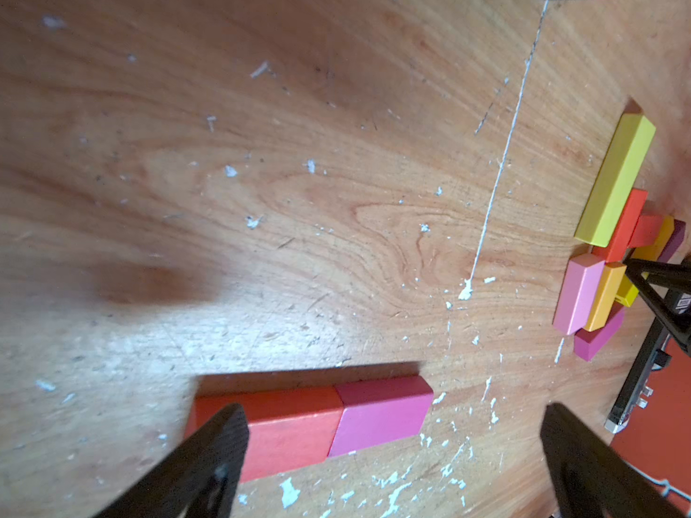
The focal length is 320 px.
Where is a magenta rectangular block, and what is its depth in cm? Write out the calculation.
Pixel: (586, 265)
Edges: (565, 334), (589, 253)
Size in pixels = sqrt((589 - 565)^2 + (334 - 253)^2) = 84 px
Physical size ≈ 6.6 cm
Distance from the camera = focal length * physical size / size in pixels = 320 * 6.6 / 84 = 25.1 cm
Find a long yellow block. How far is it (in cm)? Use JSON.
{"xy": [633, 134], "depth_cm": 21.9}
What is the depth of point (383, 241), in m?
0.146
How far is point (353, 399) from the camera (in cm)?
15.3
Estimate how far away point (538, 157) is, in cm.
18.9
